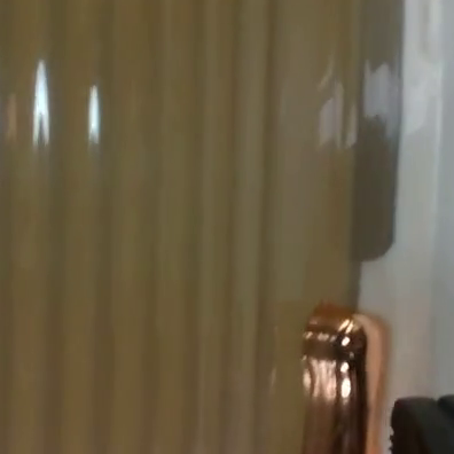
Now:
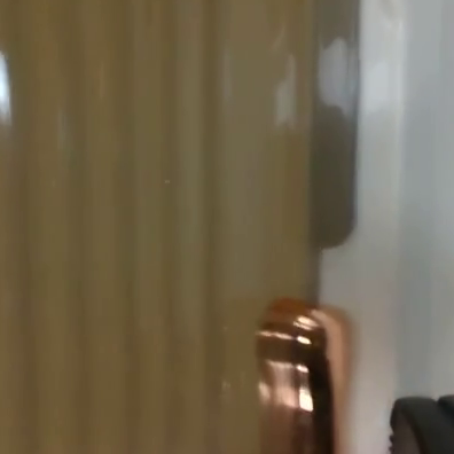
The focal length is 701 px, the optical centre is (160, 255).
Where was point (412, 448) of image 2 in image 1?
on the gripper
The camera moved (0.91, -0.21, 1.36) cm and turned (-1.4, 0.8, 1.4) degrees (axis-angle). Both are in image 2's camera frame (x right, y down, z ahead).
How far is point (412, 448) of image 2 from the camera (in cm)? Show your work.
Same point in image 1: it moves with the camera, so can't triangulate
Depth by eye: about 10.5 cm
